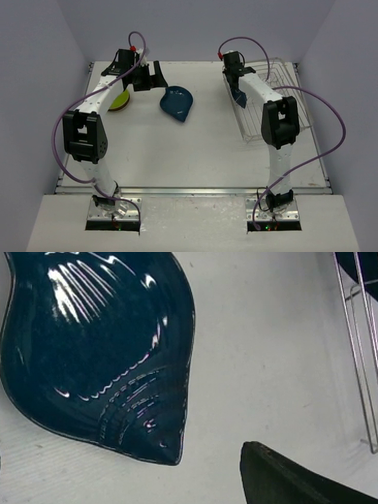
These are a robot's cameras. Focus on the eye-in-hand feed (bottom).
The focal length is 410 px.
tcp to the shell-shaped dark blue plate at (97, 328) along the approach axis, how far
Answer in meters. 0.135 meters
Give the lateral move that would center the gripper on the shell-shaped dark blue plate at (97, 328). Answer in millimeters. 19 millimeters left
